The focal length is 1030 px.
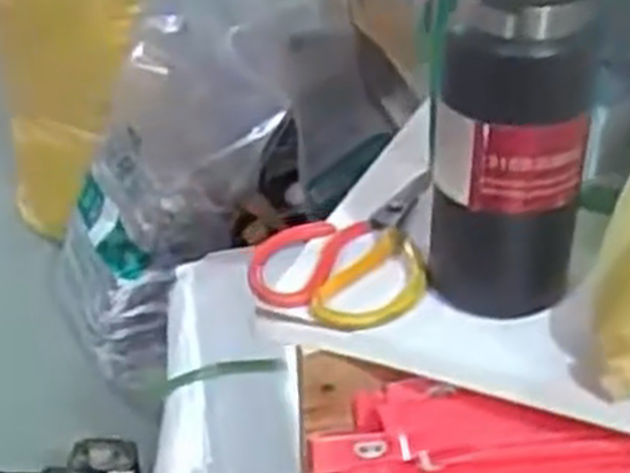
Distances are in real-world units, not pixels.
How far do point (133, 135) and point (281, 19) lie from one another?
29.2cm

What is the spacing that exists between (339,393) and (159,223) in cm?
84.4

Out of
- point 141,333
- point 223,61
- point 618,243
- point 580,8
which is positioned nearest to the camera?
point 580,8

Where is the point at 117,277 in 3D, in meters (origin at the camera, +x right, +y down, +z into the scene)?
(-0.278, 0.058, 1.443)

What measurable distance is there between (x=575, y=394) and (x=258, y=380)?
531 millimetres

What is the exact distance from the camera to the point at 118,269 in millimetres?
1444

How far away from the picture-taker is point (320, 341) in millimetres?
609

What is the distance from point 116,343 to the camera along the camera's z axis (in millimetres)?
1506

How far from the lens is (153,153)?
1440 millimetres

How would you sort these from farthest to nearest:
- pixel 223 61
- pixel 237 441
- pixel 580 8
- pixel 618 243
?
pixel 223 61 → pixel 237 441 → pixel 618 243 → pixel 580 8

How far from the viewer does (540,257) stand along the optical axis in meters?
0.62

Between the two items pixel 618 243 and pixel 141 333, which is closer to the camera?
pixel 618 243

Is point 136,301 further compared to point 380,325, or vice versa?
point 136,301

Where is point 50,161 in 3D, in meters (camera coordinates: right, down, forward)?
(-0.438, -0.123, 1.691)

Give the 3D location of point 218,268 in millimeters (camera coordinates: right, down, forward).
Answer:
(-114, 37, 1210)

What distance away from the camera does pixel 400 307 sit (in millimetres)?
613

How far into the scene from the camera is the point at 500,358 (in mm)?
586

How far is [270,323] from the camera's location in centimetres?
61.0

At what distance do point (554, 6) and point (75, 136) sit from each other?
122.2cm

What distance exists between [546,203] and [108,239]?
1.00m

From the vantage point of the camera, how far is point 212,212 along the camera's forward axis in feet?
4.76

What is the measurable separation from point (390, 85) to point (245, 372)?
0.79m

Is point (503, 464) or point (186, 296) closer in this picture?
point (503, 464)
